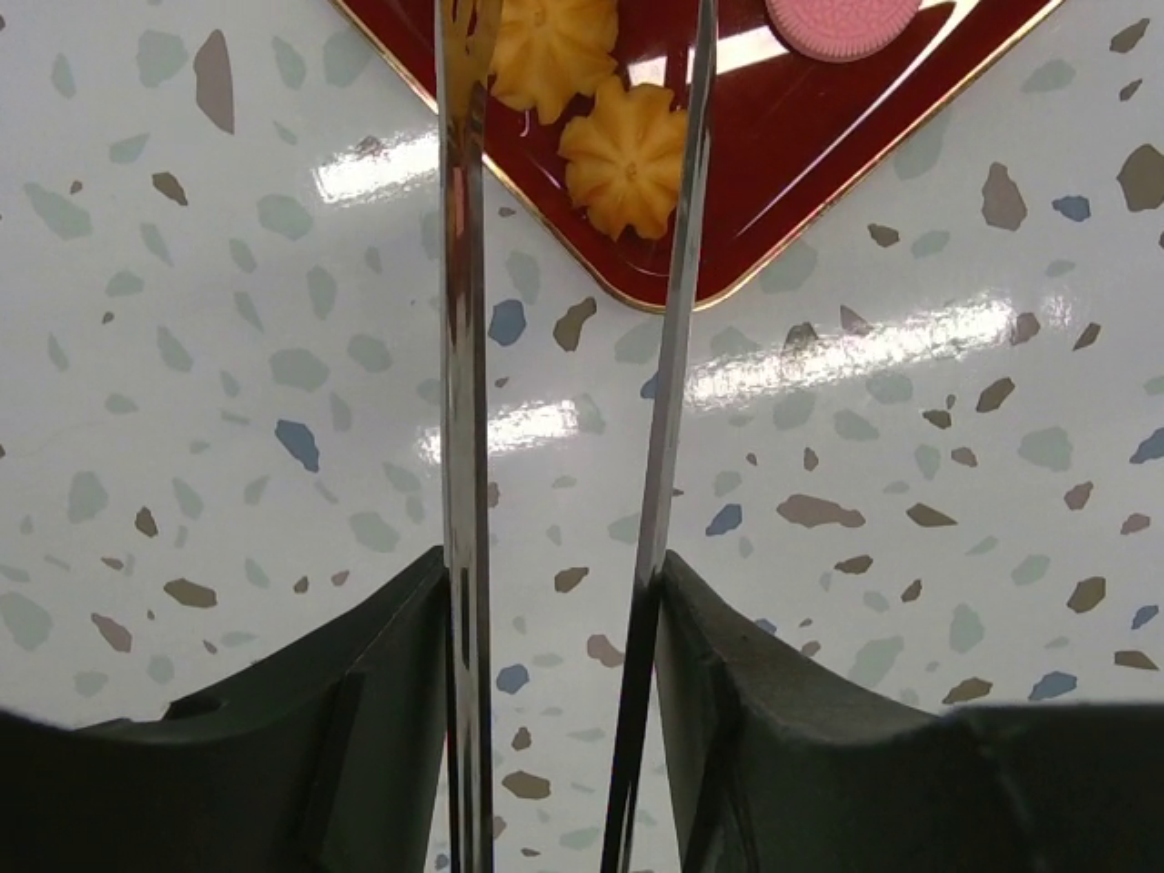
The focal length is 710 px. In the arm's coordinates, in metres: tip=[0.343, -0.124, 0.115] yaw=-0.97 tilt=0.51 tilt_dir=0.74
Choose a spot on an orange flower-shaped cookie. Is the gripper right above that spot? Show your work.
Orange flower-shaped cookie: at (624, 150)
Spot straight below the gripper: (589, 414)
Gap right in the picture ≈ 0.011 m
Gap up in the picture ≈ 0.083 m
Picture right, in the arm's axes = (cos(yaw), sin(yaw)) = (cos(-0.97), sin(-0.97)) = (0.565, -0.825)
Picture up, in the arm's axes = (-sin(yaw), cos(yaw)) = (0.825, 0.565)
Move = gap right · picture right + gap up · picture up = 0.011 · (0.565, -0.825) + 0.083 · (0.825, 0.565) = (0.075, 0.038) m
Goal = tip + move = (0.343, -0.124) + (0.075, 0.038) = (0.418, -0.086) m
Length of the move = √(0.075² + 0.038²) = 0.084 m
Lined up (within 0.02 m)? 0.084 ≥ 0.02, so no
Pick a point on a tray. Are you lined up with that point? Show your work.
Tray: at (802, 126)
Spot straight below the gripper: (589, 414)
Gap right in the picture ≈ 0.062 m
Gap up in the picture ≈ 0.091 m
Picture right, in the arm's axes = (cos(yaw), sin(yaw)) = (cos(-0.97), sin(-0.97)) = (0.565, -0.825)
Picture up, in the arm's axes = (-sin(yaw), cos(yaw)) = (0.825, 0.565)
Move = gap right · picture right + gap up · picture up = 0.062 · (0.565, -0.825) + 0.091 · (0.825, 0.565) = (0.110, 0.000) m
Goal = tip + move = (0.343, -0.124) + (0.110, 0.000) = (0.453, -0.124) m
Length of the move = √(0.110² + 0.000²) = 0.110 m
Lined up (within 0.02 m)? 0.110 ≥ 0.02, so no
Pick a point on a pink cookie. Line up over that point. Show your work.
Pink cookie: at (833, 31)
Spot straight below the gripper: (589, 414)
Gap right in the picture ≈ 0.067 m
Gap up in the picture ≈ 0.114 m
Picture right, in the arm's axes = (cos(yaw), sin(yaw)) = (cos(-0.97), sin(-0.97)) = (0.565, -0.825)
Picture up, in the arm's axes = (-sin(yaw), cos(yaw)) = (0.825, 0.565)
Move = gap right · picture right + gap up · picture up = 0.067 · (0.565, -0.825) + 0.114 · (0.825, 0.565) = (0.132, 0.009) m
Goal = tip + move = (0.343, -0.124) + (0.132, 0.009) = (0.475, -0.115) m
Length of the move = √(0.132² + 0.009²) = 0.132 m
Lined up before moving (within 0.02 m)? 0.132 ≥ 0.02, so no
